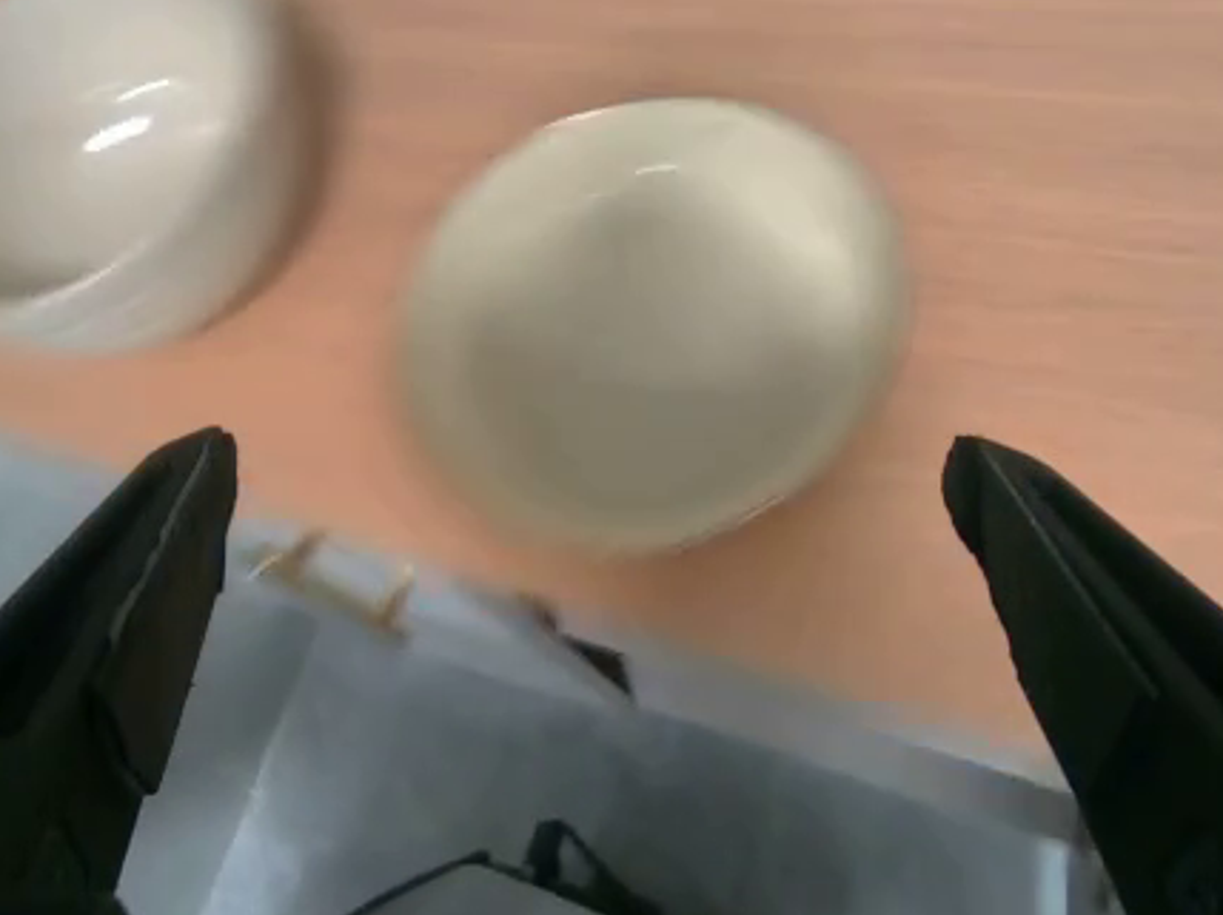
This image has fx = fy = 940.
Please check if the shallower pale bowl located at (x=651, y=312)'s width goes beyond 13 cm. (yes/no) Yes.
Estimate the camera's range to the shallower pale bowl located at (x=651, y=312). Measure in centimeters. ~31.0 cm.
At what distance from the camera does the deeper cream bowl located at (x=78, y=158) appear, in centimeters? ~38.0 cm.
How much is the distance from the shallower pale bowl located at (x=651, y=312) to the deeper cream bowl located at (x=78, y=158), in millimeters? ~249 mm.
